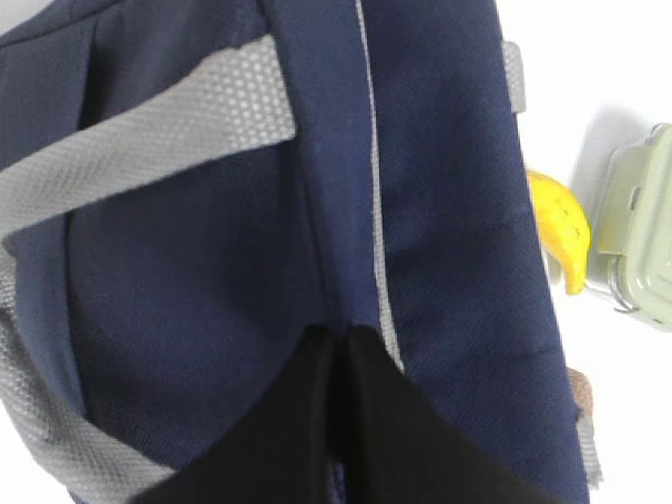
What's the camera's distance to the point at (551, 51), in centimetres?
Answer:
Its depth is about 40.6 cm.
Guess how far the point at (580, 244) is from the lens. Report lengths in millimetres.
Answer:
Close to 373 mm.
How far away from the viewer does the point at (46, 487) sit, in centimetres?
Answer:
Looks like 29.4 cm.
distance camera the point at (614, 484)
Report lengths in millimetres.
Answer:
Estimated at 433 mm.
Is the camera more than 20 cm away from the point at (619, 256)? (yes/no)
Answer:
yes
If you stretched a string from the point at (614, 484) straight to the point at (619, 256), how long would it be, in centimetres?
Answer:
About 19.3 cm, straight-line.
